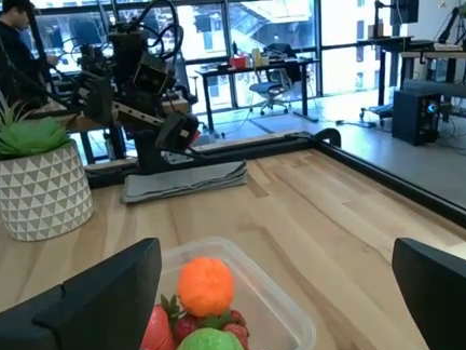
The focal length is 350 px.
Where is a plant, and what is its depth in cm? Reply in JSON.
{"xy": [12, 138], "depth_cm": 51.5}
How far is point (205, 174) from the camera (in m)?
0.691
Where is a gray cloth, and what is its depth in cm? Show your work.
Pixel: (146, 188)
Endpoints: (124, 190), (245, 174)
Size in pixels = √((245 - 124)² + (190 - 174)²) = 122 px
Real size ≈ 22.5 cm
Distance from the camera = focal length × real size / size in pixels = 350 × 22.5 / 122 = 64.5 cm
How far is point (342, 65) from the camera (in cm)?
482.3
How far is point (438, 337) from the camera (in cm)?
8.7
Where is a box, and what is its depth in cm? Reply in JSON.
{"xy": [273, 338], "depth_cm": 31.2}
